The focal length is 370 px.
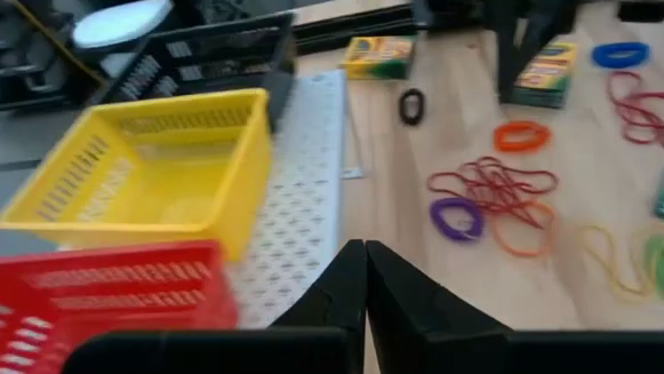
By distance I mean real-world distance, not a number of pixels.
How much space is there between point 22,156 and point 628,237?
291.7 cm

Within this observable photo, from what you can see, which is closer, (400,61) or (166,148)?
(166,148)

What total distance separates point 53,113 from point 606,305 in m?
3.140

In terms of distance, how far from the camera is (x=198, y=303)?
0.208m

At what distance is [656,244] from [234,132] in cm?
36.6

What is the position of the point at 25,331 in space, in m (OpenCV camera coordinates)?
(-0.179, 0.084, 0.212)

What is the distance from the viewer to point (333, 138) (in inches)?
11.36

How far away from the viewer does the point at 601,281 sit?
0.306 meters

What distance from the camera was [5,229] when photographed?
0.220 meters

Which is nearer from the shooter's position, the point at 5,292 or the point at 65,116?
the point at 5,292

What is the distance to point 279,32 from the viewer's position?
0.325m

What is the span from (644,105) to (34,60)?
2953 mm

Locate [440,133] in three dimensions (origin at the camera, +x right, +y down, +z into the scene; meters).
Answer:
(0.133, -0.066, 0.455)

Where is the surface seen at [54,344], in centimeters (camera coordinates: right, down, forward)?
(-17.0, 9.7, 22.2)

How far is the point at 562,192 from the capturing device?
0.366 m

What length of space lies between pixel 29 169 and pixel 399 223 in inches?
100.33

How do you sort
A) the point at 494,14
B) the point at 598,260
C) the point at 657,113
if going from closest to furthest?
1. the point at 494,14
2. the point at 598,260
3. the point at 657,113

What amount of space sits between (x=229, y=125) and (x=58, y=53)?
2782 millimetres

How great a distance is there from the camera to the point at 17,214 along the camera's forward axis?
0.230m

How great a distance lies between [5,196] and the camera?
6.662ft

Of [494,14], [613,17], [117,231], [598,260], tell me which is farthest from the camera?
[613,17]

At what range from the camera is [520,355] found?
0.034 m
